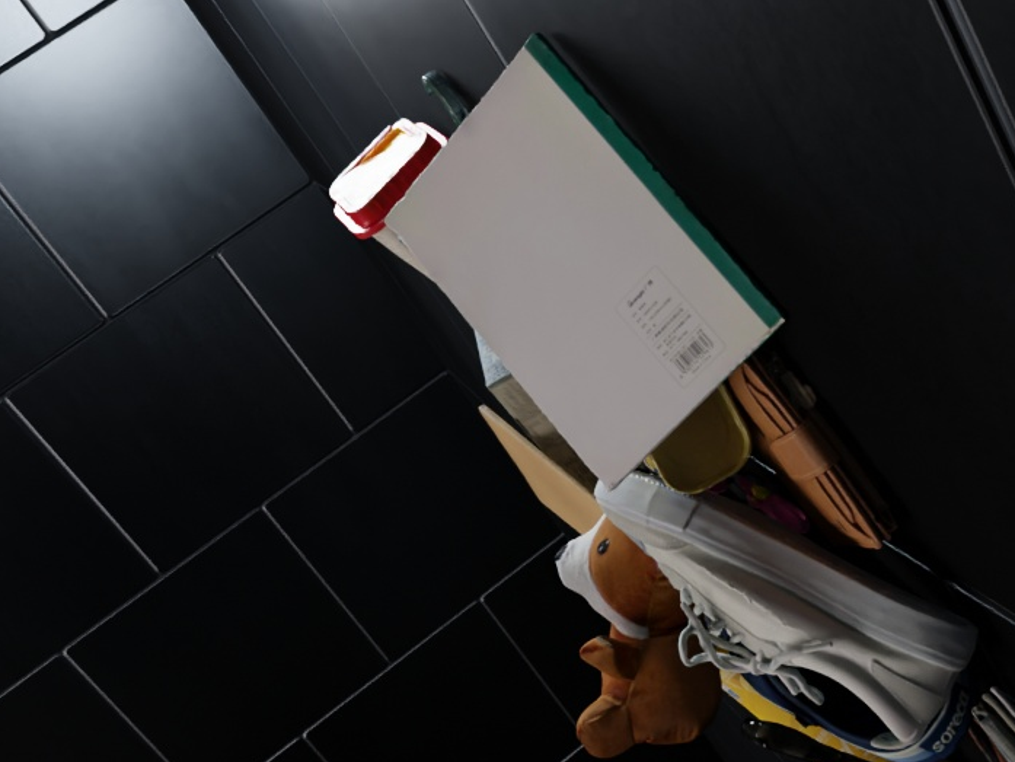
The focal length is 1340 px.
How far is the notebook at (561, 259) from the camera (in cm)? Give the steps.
Edges: (460, 126), (700, 406)
True span across the line of sight ~ 20.2 cm
Span in the image = sqrt((700 - 460)**2 + (406 - 126)**2) = 369 px
Depth = focal length * true span / span in the image = 1340 * 20.2 / 369 = 73.4 cm
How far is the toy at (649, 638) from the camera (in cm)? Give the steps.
Edges: (601, 517), (628, 750)
True span across the line of sight ~ 16.2 cm
Span in the image = sqrt((628 - 601)**2 + (750 - 517)**2) = 235 px
Depth = focal length * true span / span in the image = 1340 * 16.2 / 235 = 92.4 cm
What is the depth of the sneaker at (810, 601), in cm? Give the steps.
Edges: (596, 498), (964, 681)
True span across the line of sight ~ 24.0 cm
Span in the image = sqrt((964 - 596)**2 + (681 - 498)**2) = 411 px
Depth = focal length * true span / span in the image = 1340 * 24.0 / 411 = 78.2 cm
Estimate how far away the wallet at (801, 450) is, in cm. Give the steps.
Edges: (746, 361), (872, 550)
True span across the line of sight ~ 13.0 cm
Span in the image = sqrt((872 - 746)**2 + (550 - 361)**2) = 227 px
Depth = focal length * true span / span in the image = 1340 * 13.0 / 227 = 76.7 cm
